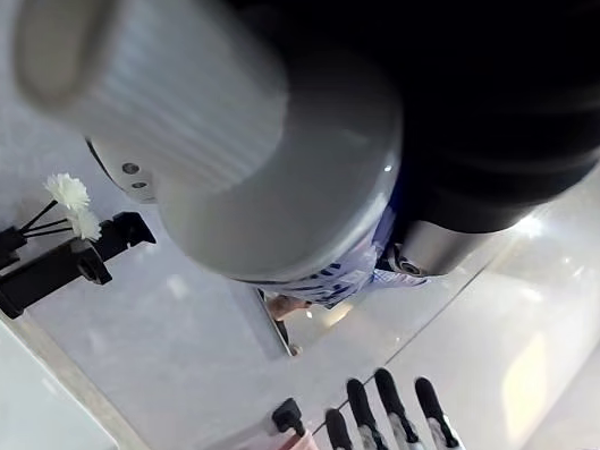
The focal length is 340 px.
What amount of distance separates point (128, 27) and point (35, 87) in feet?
0.046

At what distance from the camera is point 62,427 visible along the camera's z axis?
0.390m

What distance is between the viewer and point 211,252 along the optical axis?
0.252ft

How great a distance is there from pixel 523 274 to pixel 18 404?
1089 millimetres

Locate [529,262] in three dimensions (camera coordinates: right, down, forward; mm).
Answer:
(623, 103, 958)

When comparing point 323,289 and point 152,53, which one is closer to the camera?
point 152,53

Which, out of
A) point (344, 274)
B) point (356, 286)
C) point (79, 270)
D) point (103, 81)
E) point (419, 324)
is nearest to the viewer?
point (103, 81)

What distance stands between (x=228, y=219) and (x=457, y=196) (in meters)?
0.043

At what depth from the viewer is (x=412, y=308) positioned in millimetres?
784

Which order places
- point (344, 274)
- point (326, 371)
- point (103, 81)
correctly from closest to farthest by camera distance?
point (103, 81)
point (344, 274)
point (326, 371)

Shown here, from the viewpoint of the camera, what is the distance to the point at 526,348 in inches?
39.25

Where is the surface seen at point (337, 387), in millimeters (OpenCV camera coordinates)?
(74, 324, 679)

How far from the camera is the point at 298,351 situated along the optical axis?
2.001 ft

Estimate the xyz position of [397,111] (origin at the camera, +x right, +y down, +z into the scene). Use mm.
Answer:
(15, -18, 54)

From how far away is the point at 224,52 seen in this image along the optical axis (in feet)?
0.138

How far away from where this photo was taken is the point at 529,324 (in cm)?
99.0

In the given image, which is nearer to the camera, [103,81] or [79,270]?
[103,81]

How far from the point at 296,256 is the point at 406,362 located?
0.793 m

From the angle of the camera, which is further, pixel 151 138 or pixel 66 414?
pixel 66 414

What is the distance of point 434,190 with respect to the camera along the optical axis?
2.61 inches

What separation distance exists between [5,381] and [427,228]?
0.466 m

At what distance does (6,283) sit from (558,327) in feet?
4.428

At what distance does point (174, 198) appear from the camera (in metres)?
0.084
